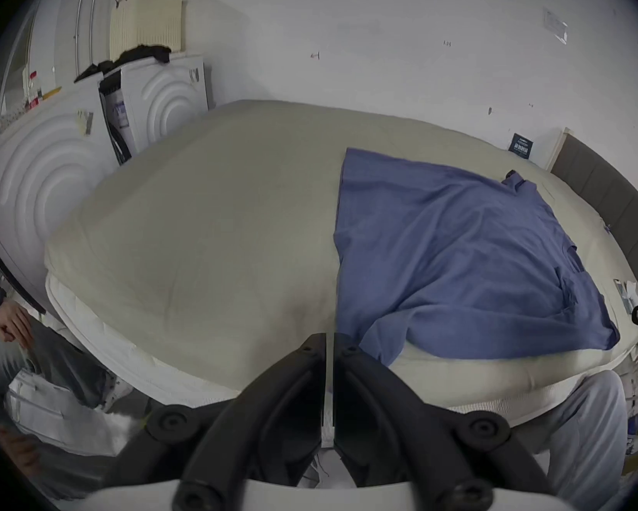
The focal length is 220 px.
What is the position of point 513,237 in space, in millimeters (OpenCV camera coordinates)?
(338, -27, 280)

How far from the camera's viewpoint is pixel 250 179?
0.38 m

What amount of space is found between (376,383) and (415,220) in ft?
0.93

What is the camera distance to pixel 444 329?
0.20 meters

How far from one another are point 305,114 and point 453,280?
79.3 centimetres

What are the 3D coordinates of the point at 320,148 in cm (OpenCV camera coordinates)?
(0.1, -25.4, 48.2)

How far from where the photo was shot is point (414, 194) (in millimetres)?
350

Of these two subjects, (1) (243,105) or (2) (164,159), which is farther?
(1) (243,105)

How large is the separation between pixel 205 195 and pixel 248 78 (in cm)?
104.0

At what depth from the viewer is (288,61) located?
818 millimetres

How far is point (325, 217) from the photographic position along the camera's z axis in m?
0.31

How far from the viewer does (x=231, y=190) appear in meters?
0.35

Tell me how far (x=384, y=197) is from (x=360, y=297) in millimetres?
195

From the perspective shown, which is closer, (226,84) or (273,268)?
(273,268)

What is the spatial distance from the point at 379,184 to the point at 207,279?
0.31 metres

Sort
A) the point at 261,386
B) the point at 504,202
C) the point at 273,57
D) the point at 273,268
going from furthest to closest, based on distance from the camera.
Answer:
the point at 273,57 → the point at 504,202 → the point at 273,268 → the point at 261,386

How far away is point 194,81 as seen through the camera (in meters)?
0.74

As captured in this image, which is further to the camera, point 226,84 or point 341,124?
point 226,84

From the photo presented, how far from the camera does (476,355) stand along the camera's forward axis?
0.18 m

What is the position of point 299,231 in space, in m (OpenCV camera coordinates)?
(-0.026, -0.032, 0.293)

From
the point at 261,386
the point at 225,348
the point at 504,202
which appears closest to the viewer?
the point at 261,386

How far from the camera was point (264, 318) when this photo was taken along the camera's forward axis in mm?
211

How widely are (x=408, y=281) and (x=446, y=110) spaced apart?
112.8 cm
